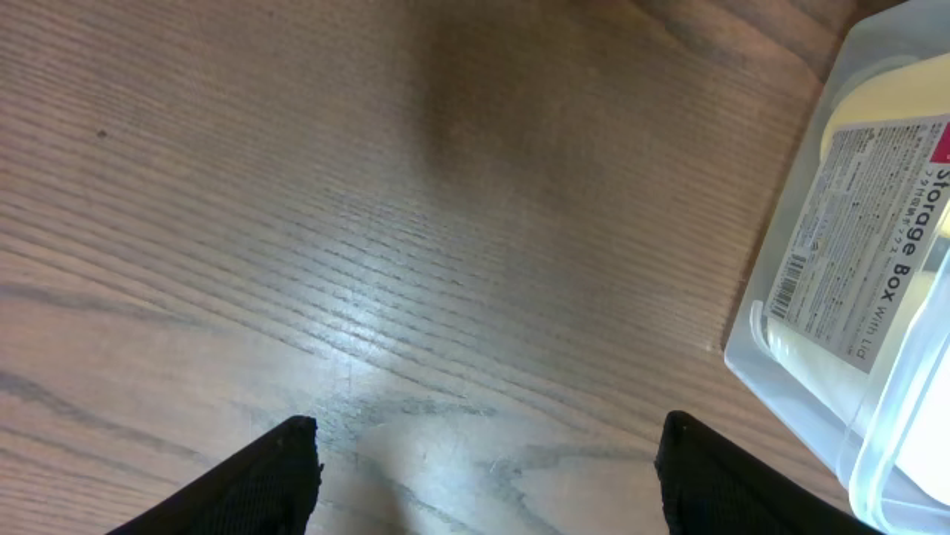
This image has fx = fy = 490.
Checking alignment with the container at (x=858, y=443): does the arm go left or right? Return JSON. -> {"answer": "right"}
How far does the TCP still need to travel forward to reach the level of the container at (x=858, y=443)? Measure in millimetres. Roughly is fine. Return JSON. -> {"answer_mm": 43}
What's the image-vertical offset of the container at (x=858, y=443) from the gripper's line in the wrist camera? Measure in millimetres. Roughly is fine. Return JSON. Positive means up. -> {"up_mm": -44}
